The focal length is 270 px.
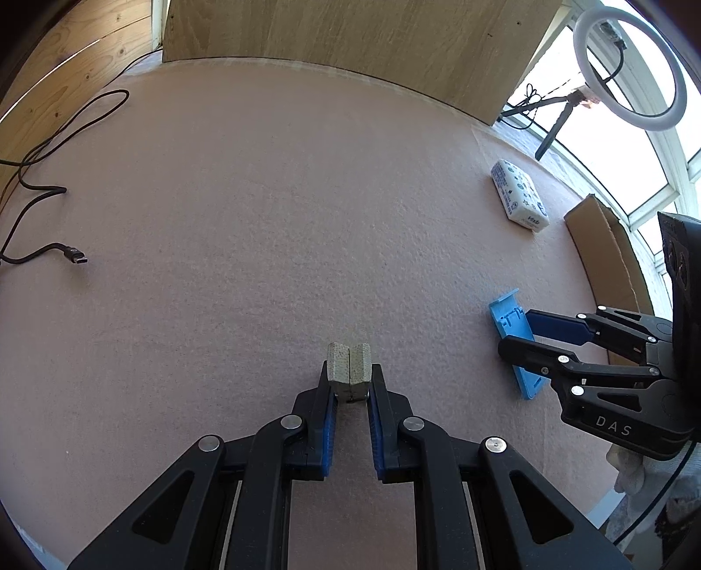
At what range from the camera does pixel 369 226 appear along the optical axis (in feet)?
0.566

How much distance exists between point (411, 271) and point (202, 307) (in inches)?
4.90

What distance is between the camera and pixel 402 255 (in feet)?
0.560

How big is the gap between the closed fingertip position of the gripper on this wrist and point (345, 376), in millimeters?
35

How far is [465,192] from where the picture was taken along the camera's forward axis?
0.224 meters

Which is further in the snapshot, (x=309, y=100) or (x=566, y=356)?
(x=309, y=100)

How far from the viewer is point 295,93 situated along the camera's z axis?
0.220 m

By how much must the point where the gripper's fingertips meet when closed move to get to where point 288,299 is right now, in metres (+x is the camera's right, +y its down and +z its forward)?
(-0.033, -0.035, 0.008)

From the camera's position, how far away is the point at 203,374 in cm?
11.1

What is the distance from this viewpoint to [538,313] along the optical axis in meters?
0.166

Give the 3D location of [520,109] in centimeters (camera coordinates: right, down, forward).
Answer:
(34.3, -38.5, 36.5)

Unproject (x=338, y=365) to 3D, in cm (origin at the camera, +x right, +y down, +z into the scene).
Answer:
(-0.5, 2.5, 9.9)

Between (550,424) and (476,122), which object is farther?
(476,122)

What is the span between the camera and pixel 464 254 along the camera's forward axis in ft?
0.622

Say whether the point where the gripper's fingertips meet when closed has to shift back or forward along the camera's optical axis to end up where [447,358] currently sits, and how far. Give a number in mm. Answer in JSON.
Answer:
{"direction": "forward", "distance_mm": 22}

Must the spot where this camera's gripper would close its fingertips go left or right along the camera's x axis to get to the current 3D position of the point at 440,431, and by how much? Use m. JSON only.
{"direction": "right", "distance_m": 0.027}

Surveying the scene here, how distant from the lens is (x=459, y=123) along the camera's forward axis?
29.8cm

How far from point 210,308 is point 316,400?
0.246 ft

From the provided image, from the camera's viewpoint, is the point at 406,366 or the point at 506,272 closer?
the point at 406,366

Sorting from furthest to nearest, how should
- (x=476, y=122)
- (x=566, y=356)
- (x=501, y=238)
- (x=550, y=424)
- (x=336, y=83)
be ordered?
(x=476, y=122) → (x=336, y=83) → (x=501, y=238) → (x=550, y=424) → (x=566, y=356)

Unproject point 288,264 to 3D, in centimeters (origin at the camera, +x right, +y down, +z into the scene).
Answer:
(-3.5, -1.9, 14.6)

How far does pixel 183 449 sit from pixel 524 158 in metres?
0.530

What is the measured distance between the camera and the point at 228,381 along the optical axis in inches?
4.50

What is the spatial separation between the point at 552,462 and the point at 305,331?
0.223 metres

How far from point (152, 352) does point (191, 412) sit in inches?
1.43

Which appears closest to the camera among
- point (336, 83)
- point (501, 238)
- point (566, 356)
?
point (566, 356)

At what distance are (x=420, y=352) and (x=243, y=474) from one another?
114mm
